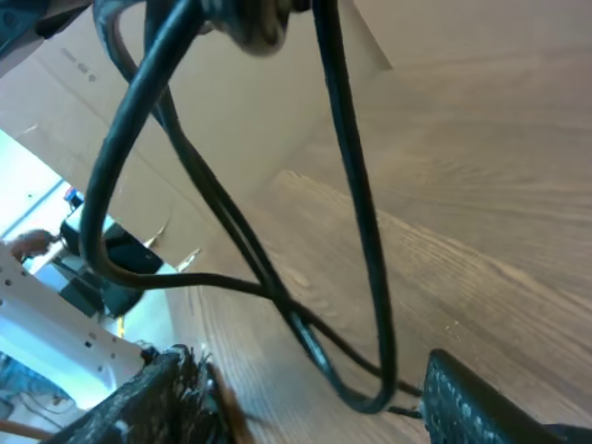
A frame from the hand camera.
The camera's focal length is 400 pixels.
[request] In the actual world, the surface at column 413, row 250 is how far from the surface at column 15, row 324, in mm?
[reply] Looks like 438 mm.
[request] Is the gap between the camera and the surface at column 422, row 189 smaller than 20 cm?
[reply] No.
